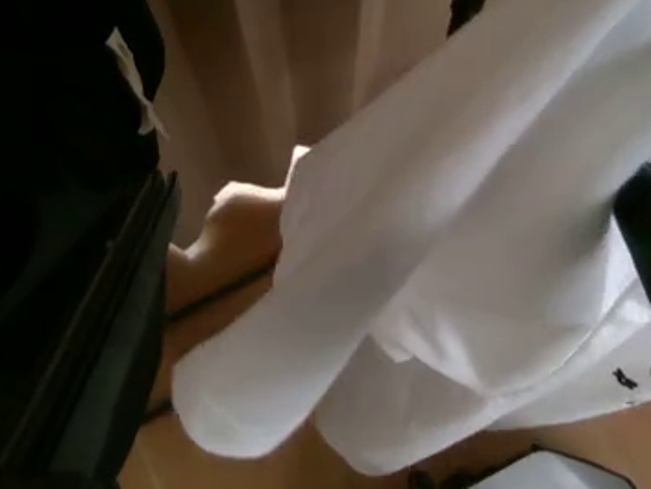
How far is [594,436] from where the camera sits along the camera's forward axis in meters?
1.219

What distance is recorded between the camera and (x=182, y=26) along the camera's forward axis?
84.7 centimetres

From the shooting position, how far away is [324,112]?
1.233 meters

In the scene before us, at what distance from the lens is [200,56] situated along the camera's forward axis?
2.999 feet

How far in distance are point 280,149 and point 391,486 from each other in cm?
71.5

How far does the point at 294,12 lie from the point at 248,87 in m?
0.160

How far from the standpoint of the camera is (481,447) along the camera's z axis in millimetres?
1188

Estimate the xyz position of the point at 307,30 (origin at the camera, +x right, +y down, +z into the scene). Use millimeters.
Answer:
(-28, -345, 947)

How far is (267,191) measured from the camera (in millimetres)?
1448

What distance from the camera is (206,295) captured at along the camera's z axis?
1357 mm

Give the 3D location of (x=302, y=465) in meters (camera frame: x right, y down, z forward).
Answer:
(-0.045, 0.442, 1.226)

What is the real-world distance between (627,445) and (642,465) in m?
0.045

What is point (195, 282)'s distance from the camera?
1367 millimetres

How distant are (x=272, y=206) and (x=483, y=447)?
2.290ft

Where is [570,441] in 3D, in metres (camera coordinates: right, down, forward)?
(0.500, 0.401, 1.217)

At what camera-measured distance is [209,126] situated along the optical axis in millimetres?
1137
